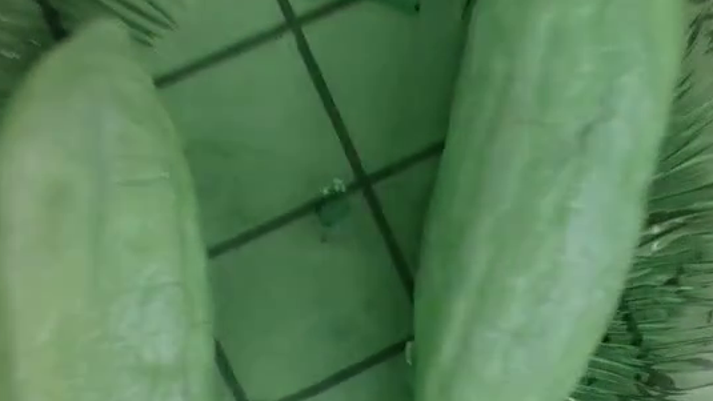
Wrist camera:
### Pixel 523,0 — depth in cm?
About 24.2 cm

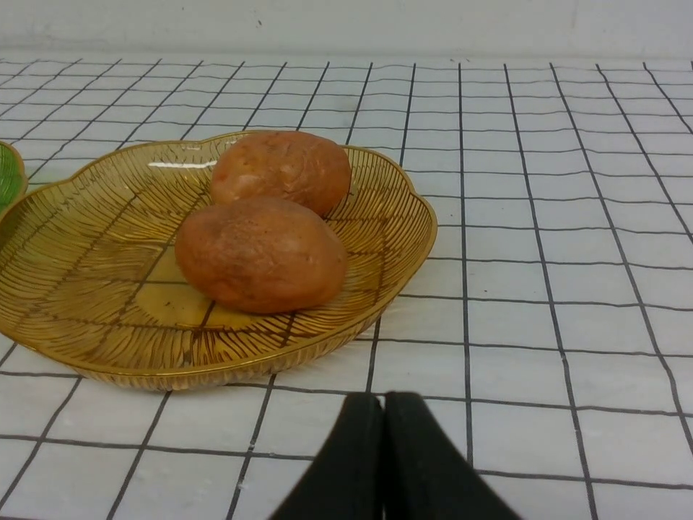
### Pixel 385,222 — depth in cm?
About 41.7 cm

